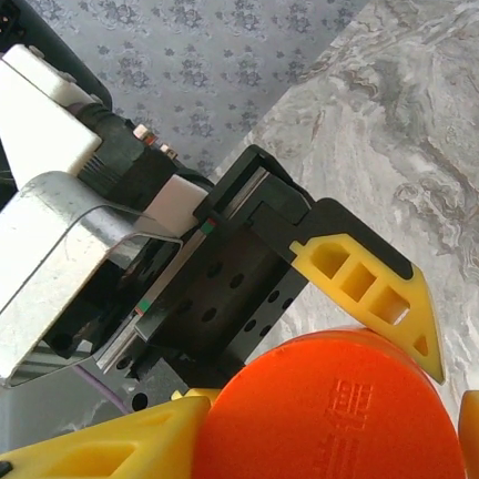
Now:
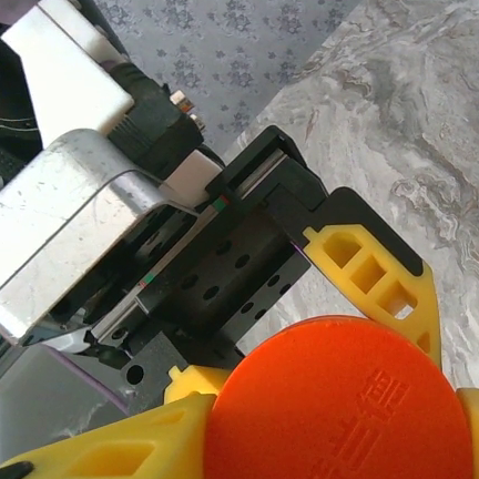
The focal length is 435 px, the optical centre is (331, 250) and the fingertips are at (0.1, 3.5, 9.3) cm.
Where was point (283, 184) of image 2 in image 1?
[266, 202]
